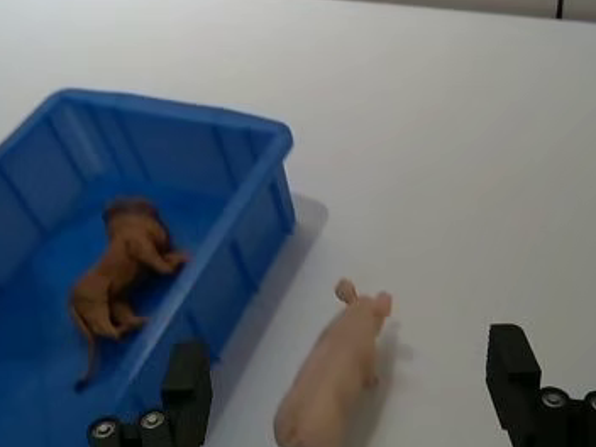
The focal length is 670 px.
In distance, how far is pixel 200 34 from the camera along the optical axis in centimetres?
60.5

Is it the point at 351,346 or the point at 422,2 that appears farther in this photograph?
the point at 422,2

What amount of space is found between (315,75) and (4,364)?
1.006 ft

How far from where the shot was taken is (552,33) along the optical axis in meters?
0.515

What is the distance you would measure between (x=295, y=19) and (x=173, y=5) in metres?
0.133

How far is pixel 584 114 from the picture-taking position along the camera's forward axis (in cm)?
44.9

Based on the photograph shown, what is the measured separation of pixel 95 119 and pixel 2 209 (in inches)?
3.21

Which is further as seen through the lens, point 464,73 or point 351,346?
point 464,73

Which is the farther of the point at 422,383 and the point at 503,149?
the point at 503,149

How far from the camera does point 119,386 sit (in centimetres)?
28.9

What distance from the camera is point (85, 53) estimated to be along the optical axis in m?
0.619

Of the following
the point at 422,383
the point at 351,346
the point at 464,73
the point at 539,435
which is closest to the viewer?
the point at 539,435

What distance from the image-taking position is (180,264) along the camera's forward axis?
40.8cm

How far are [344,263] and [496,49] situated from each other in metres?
0.234

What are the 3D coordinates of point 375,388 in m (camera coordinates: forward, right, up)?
(0.346, 0.040, -0.084)

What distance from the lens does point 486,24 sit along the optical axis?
537 millimetres

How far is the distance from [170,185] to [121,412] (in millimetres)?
211

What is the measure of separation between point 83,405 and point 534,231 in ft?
0.894

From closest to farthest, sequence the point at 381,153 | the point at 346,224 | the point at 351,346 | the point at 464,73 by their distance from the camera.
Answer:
the point at 351,346 < the point at 346,224 < the point at 381,153 < the point at 464,73

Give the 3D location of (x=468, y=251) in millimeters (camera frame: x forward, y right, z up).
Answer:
(393, 101, -16)

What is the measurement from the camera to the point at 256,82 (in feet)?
1.784

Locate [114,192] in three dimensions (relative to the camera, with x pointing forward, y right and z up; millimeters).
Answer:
(473, -128, 23)

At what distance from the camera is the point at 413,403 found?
1.105 ft
